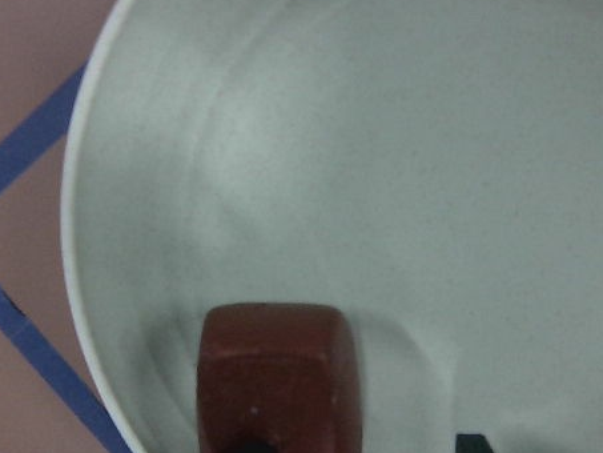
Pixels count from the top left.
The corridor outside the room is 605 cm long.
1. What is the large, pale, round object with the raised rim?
A plate
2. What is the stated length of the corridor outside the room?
The corridor is stated to be 605 cm long.
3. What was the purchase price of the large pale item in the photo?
The photo cannot tell.
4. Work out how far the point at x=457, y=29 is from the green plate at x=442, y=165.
Looks like 32 millimetres.
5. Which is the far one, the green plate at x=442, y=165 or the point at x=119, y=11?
The green plate at x=442, y=165.
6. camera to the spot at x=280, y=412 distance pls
It's roughly 138 millimetres from the lens.
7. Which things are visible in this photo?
Plate, reddish-brown blocky object, blue strips
